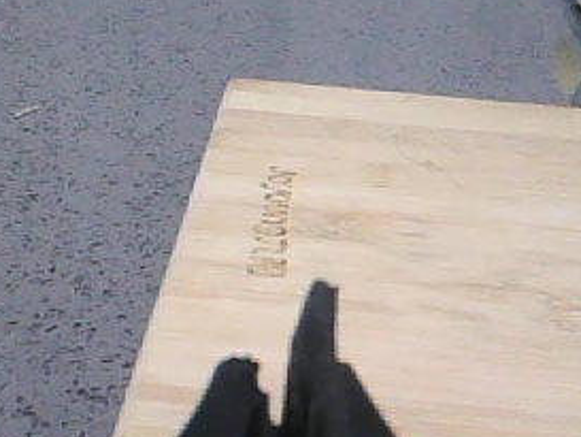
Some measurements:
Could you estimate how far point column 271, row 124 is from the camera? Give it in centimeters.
about 37.2 cm
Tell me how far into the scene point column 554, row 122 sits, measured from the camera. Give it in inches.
about 15.6 in
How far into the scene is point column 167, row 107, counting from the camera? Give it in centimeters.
about 42.6 cm
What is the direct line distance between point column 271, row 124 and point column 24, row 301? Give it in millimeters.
about 121 mm
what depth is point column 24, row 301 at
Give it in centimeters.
about 28.7 cm
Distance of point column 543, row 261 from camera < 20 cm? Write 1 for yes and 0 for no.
0
